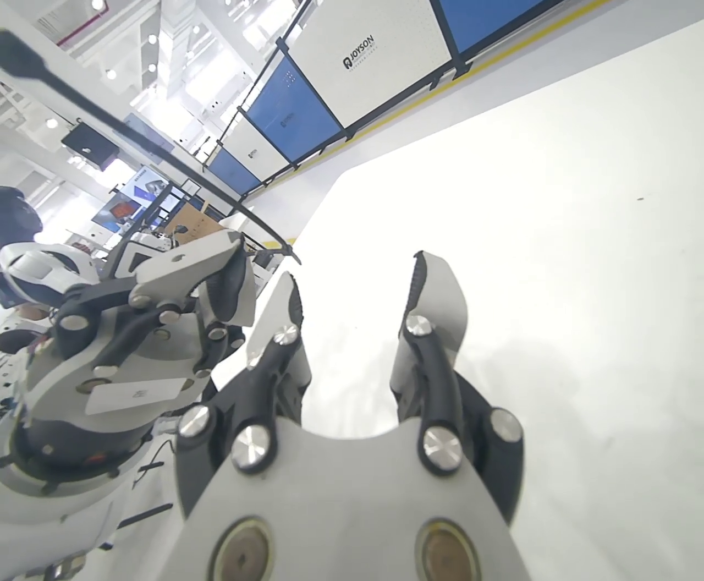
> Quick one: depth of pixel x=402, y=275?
31.3 centimeters
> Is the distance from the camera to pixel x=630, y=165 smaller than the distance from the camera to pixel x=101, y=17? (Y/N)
Y
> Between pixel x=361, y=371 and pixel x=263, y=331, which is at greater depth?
pixel x=361, y=371
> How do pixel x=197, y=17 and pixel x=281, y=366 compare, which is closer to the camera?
pixel x=281, y=366
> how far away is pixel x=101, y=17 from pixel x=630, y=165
624.1 centimeters
